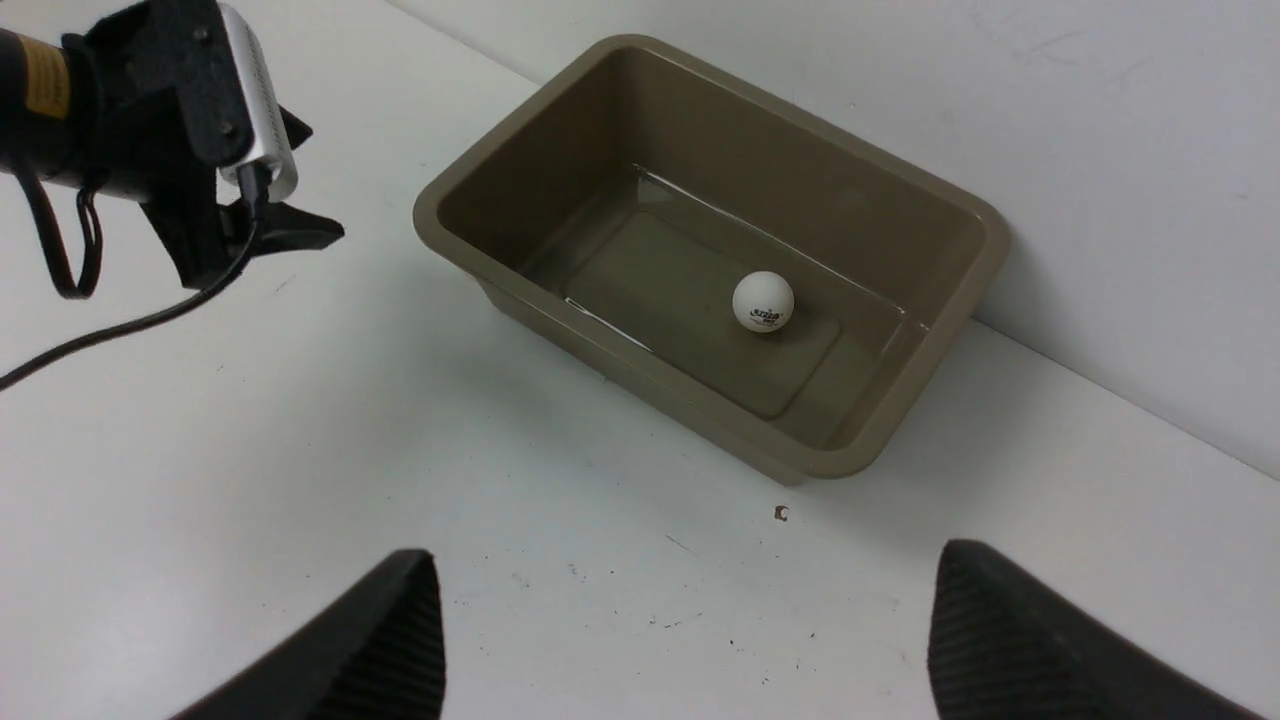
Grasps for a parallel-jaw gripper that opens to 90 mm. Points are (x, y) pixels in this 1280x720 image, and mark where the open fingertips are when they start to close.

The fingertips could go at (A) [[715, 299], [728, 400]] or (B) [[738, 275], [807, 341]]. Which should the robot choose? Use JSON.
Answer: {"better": "B", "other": "slips"}

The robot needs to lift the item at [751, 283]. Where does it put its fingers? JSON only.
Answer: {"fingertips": [[747, 270], [755, 365]]}

